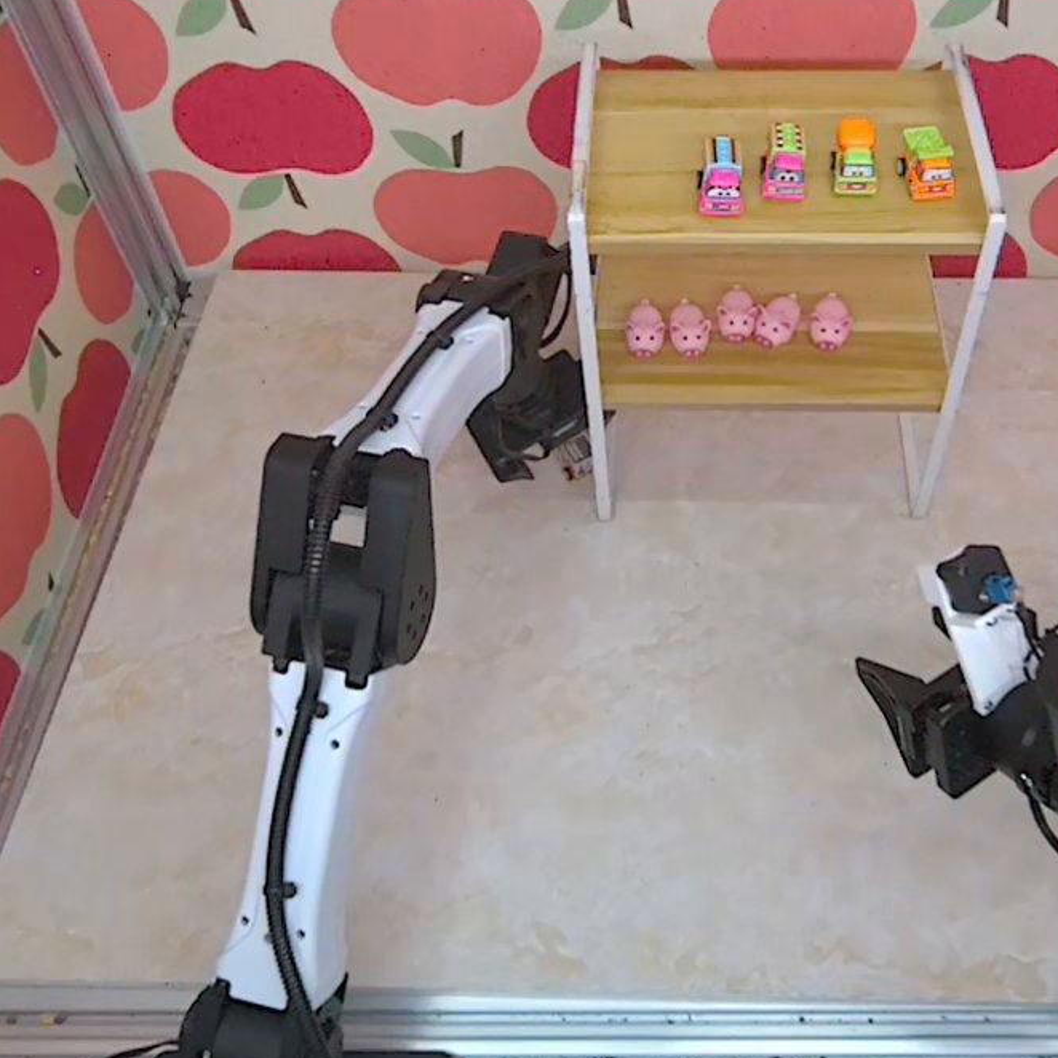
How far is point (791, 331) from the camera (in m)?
0.963
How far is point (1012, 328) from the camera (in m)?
1.206
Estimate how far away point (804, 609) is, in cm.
99.8
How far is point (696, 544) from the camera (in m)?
1.041
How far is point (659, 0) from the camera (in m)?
1.040
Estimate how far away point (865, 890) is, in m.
0.852
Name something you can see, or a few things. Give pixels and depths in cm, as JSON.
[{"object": "multicolour toy car", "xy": [927, 163], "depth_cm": 81.2}]
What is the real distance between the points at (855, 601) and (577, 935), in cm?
35.3
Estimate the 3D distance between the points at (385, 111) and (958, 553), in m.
0.711
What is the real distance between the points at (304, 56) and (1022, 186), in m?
0.703
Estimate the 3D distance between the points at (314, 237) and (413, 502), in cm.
66.1
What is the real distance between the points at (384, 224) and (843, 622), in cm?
62.0
